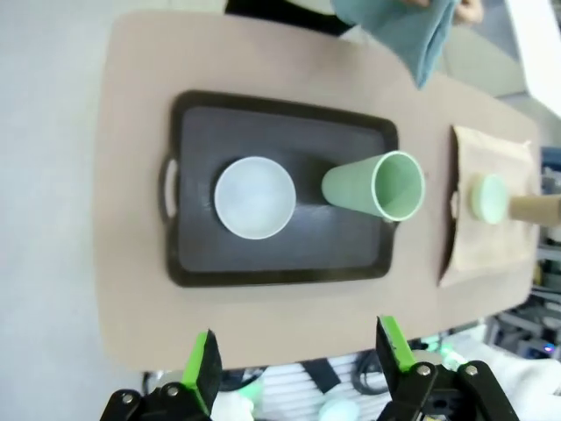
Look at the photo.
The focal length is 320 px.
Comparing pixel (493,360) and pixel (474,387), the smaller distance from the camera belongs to pixel (474,387).
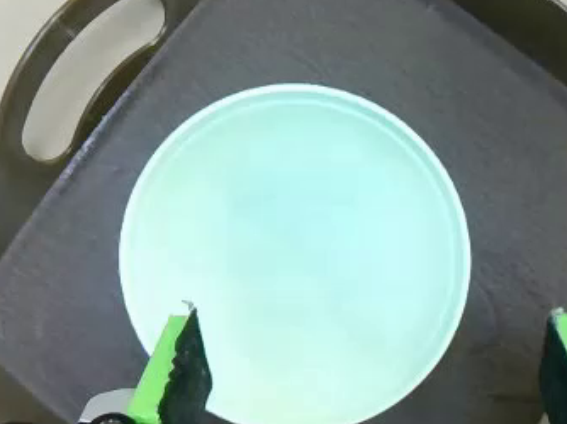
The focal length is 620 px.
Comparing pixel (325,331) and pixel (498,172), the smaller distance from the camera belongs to pixel (325,331).
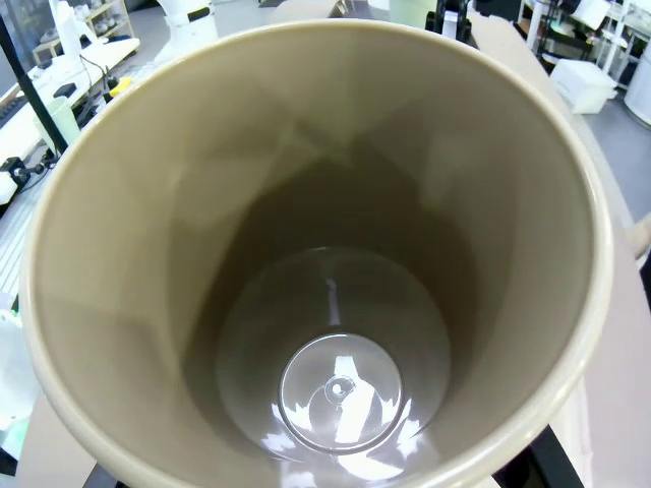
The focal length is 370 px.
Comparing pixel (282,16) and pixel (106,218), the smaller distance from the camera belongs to pixel (106,218).
